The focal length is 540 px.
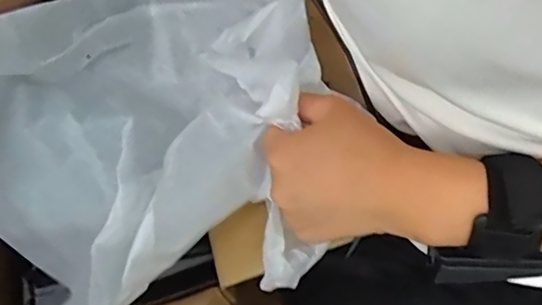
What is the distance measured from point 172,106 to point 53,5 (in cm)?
8.2

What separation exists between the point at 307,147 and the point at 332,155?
0.015 m

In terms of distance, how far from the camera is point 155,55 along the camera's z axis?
0.336 metres

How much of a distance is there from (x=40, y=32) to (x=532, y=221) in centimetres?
26.4

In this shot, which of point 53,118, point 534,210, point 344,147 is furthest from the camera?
point 53,118

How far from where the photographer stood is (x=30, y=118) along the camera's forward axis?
30.6 centimetres

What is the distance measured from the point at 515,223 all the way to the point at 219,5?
20.7cm

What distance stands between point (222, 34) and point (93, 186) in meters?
0.117

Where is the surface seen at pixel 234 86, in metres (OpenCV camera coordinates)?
(-0.021, -0.039, 0.336)

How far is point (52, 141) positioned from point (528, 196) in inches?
10.06

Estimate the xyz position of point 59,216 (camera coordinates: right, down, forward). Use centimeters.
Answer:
(-12.8, 3.9, 32.9)

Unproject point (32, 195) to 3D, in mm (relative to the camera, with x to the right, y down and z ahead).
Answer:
(-140, 26, 322)

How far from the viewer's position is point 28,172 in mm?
315

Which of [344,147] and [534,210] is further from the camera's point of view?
[344,147]

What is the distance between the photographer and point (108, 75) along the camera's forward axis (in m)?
0.333

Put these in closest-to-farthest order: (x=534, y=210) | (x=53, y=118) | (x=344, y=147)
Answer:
(x=534, y=210), (x=344, y=147), (x=53, y=118)

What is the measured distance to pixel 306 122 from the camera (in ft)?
1.005

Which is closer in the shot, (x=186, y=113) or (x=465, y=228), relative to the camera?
(x=465, y=228)

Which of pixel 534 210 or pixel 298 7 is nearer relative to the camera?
pixel 534 210

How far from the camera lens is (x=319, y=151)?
0.280 m

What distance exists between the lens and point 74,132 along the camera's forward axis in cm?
30.7

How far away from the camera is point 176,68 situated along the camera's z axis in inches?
13.20

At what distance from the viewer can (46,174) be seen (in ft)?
1.042
